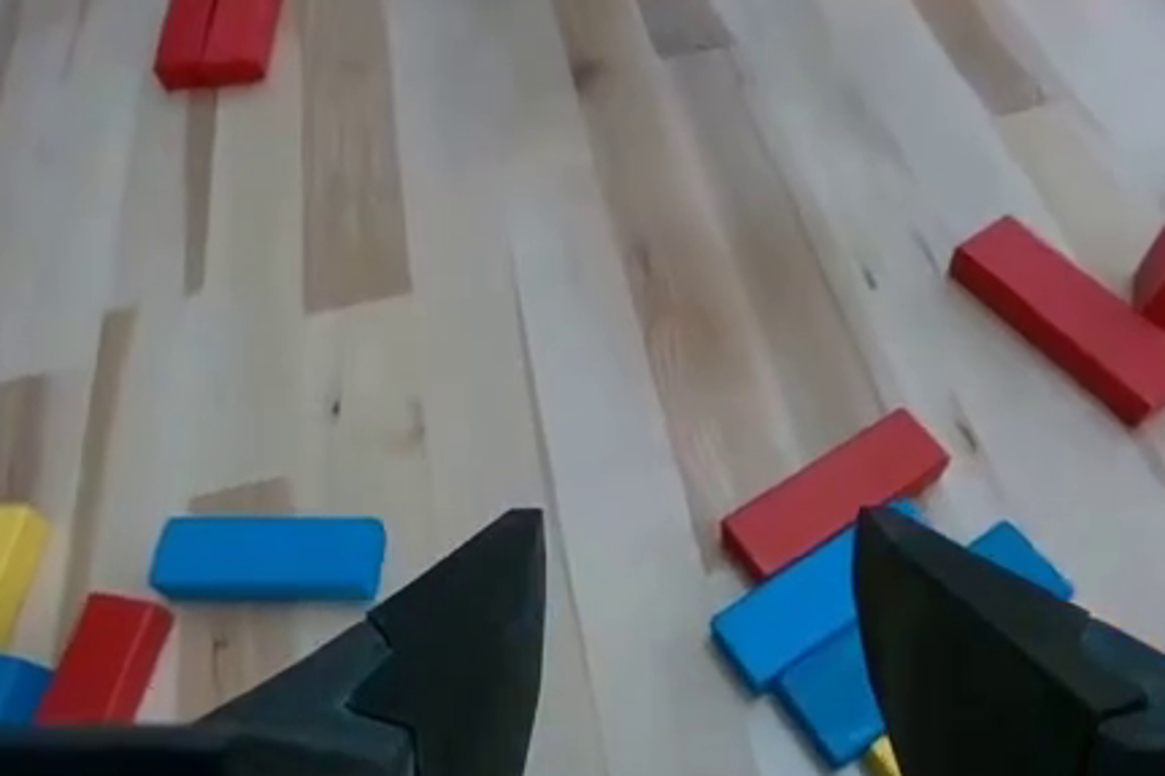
Query: If x were measured rightward from the left edge, which of the blue block near column 231, row 558 and the image centre would have the higher x, the object or the centre?
Result: the centre
Query: After a quarter turn to the right, which edge would the red block near column 885, row 463 be closer to, the top or bottom?
Result: bottom
Query: Putting the blue block near column 231, row 558 and the red block near column 885, row 463 in a lunchbox without changing their sideways order in the image, on which side does the blue block near column 231, row 558 end up: left or right?
Result: left
